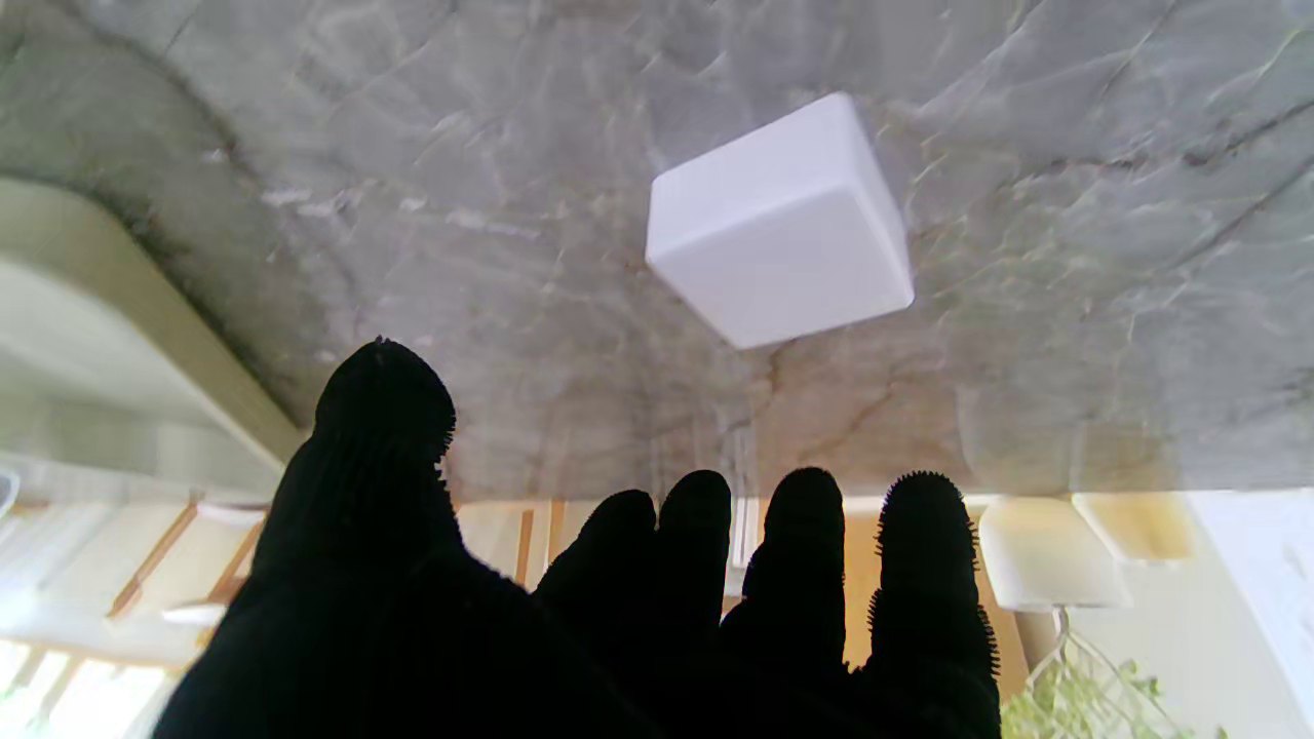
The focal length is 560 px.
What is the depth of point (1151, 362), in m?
0.23
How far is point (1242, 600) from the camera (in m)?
0.30
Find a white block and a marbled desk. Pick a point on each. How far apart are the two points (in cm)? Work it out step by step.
White block: at (780, 220), depth ≈ 13.6 cm
Marbled desk: at (1078, 206), depth ≈ 16.1 cm
Difference across the image ≈ 9.4 cm
Depth difference = 16.1 - 13.6 = 2.5 cm
Total distance = √(difference across the image² + depth difference²) = √(9.4² + 2.5²) = 9.7 cm
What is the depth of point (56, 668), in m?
0.61
